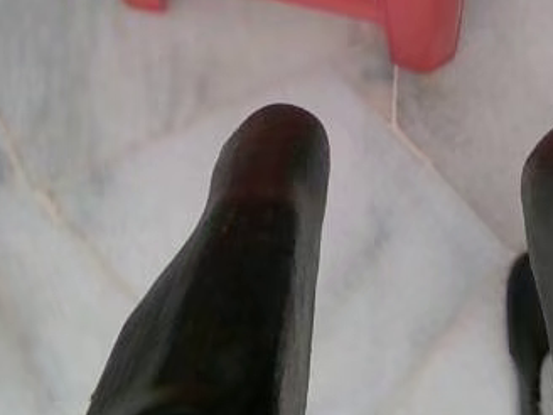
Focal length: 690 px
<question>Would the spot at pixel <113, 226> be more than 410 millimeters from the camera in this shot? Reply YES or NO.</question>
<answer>YES.</answer>
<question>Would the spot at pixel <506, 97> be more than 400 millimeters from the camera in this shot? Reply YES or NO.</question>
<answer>YES.</answer>
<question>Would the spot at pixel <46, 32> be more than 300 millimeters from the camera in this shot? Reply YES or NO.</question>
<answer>YES.</answer>
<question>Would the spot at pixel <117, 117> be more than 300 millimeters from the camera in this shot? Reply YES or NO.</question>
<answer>YES.</answer>
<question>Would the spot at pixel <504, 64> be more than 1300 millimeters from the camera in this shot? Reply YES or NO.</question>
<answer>NO.</answer>
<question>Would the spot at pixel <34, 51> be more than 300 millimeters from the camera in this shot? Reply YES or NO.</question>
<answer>YES.</answer>
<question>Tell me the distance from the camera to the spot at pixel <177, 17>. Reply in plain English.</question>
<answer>Close to 669 millimeters.</answer>
